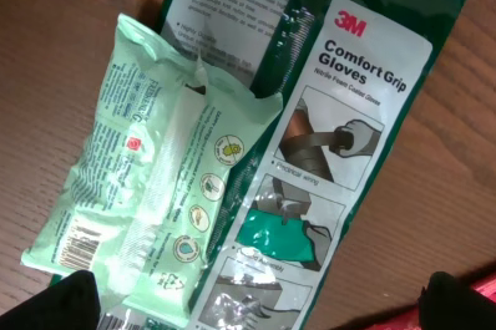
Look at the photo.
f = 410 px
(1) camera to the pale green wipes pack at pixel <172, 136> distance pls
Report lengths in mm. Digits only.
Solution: 174
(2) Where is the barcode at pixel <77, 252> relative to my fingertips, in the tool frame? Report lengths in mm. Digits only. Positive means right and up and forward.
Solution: [-81, -50, 74]
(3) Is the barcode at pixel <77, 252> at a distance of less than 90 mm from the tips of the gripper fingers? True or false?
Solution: false
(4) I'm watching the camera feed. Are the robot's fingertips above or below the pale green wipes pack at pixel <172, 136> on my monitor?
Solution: below
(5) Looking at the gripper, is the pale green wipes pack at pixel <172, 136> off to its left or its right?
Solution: left
